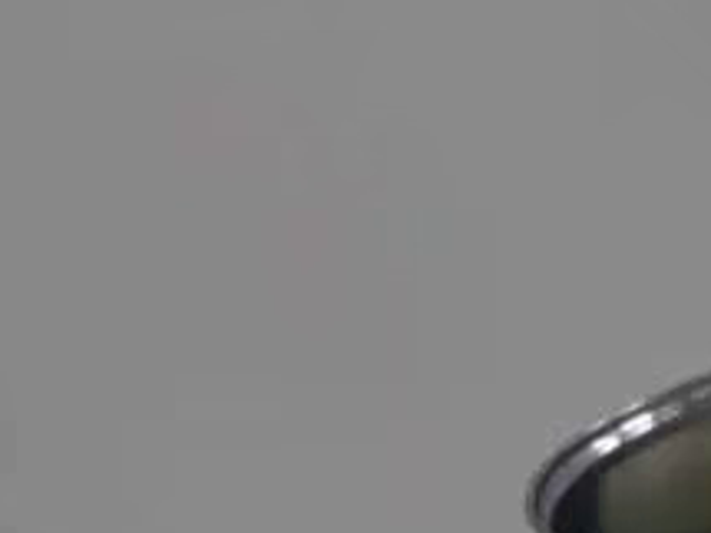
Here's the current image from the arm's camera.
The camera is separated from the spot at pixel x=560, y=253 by 28.0 inches.
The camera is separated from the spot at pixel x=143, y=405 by 25.4 inches.
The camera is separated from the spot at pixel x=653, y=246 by 28.5 inches.
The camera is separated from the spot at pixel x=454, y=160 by 27.2 inches.
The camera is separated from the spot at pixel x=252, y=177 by 26.0 inches.
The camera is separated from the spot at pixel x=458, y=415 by 27.4 inches.
